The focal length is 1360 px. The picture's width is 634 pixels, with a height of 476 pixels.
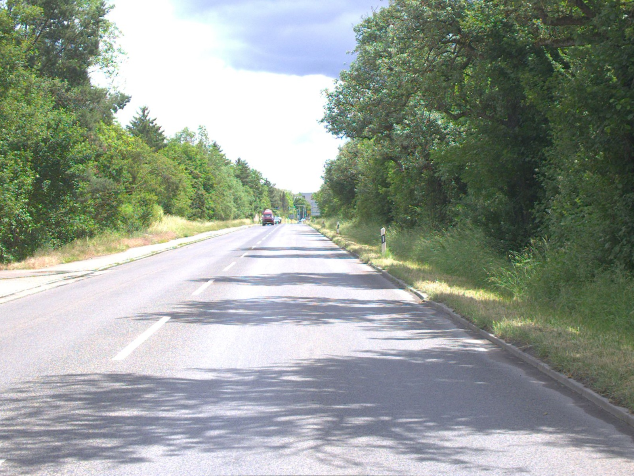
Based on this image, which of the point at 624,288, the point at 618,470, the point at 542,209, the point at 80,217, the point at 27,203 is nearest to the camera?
the point at 618,470

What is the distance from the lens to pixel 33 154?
47.9 m

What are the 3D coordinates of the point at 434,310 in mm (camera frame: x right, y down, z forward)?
(1914, 1167, 22082)

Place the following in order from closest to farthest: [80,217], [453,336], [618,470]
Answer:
[618,470] → [453,336] → [80,217]

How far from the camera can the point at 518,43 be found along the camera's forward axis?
96.3 feet

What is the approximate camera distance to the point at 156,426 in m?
9.98

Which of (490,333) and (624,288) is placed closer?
(490,333)

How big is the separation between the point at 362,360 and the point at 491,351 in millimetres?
1838

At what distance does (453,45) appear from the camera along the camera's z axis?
104ft

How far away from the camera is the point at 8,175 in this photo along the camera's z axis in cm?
4209

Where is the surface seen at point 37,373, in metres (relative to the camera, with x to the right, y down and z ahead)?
(-2.77, 1.33, 13.43)

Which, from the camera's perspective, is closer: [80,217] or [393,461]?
[393,461]

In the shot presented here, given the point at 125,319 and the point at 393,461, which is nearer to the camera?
the point at 393,461

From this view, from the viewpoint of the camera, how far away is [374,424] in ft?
32.4

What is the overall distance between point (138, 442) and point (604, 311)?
37.9 feet

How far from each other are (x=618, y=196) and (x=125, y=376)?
11534 millimetres

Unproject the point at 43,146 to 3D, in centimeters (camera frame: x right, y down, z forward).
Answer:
(-1055, -349, 5229)

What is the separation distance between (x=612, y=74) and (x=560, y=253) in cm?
640

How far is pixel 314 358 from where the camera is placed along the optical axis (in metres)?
14.5

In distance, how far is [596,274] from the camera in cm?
1985

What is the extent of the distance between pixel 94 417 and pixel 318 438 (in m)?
2.01

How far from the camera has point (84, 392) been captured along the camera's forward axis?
11.8m

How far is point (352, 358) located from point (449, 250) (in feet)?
93.7
